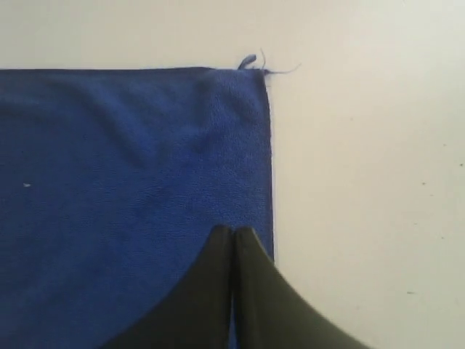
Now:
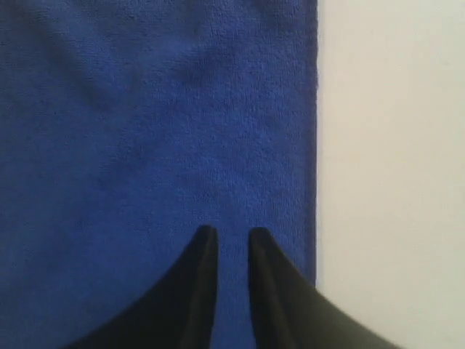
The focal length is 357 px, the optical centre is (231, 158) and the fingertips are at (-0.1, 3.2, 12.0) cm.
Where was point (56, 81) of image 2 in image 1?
[110, 149]
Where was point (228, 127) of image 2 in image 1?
[219, 177]
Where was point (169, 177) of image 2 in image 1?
[181, 208]
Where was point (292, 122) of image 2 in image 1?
[257, 175]
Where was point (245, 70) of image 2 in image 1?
[229, 145]
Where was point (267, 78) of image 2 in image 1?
[242, 149]
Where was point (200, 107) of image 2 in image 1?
[202, 166]
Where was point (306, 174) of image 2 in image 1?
[267, 206]
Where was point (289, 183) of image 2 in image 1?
[257, 211]
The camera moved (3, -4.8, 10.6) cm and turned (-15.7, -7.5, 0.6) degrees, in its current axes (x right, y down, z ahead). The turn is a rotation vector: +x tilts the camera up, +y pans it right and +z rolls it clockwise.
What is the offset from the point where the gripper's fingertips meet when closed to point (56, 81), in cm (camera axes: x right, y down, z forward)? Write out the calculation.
In image 1: (110, 149)
Lens distortion: small
Corrected for the turn = (110, 149) rotated by (15.7, 7.5, -0.6) degrees = (156, 51)
Shift in x = 156 - 56 = 100 px
Pixels from centre = 156 - 231 = -75 px
Depth = (focal length * move right - pixels from centre * move ahead) / shift = (357 * 3 - (-75) * 10.6) / 100 = (1071 - (-795)) / 100 = 1866 / 100 = 18.7 cm
Right of the camera = (x - centre x) * depth / focal length = (56 - 231) * 18.7 / 357 = -9.2 cm
Down from the camera = (y - centre y) * depth / focal length = (81 - 158) * 18.7 / 357 = -4.0 cm
Offset = (right, down, depth) - fingertips = (-9.2, -4.0, 18.7) - (-0.1, 3.2, 12.0) = (-9.1, -7.2, 6.7) cm
Between the fingers? no
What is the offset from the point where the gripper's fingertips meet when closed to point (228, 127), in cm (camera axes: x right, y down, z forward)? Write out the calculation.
In image 1: (219, 177)
Lens distortion: small
Corrected for the turn = (219, 177) rotated by (15.7, 7.5, -0.6) degrees = (266, 77)
Shift in y = 77 - 127 = -50 px
Pixels from centre = 77 - 158 = -81 px
Depth = (focal length * move down - pixels from centre * move ahead) / shift = (357 * (-4.8) - (-81) * 10.6) / (-50) = (-1713.6 - (-858.6)) / (-50) = -855 / (-50) = 17.1 cm
Right of the camera = (x - centre x) * depth / focal length = (228 - 231) * 17.1 / 357 = -0.1 cm
Down from the camera = (y - centre y) * depth / focal length = (127 - 158) * 17.1 / 357 = -1.5 cm
Offset = (right, down, depth) - fingertips = (-0.1, -1.5, 17.1) - (-0.1, 3.2, 12.0) = (0.0, -4.7, 5.1) cm
Between the fingers? no
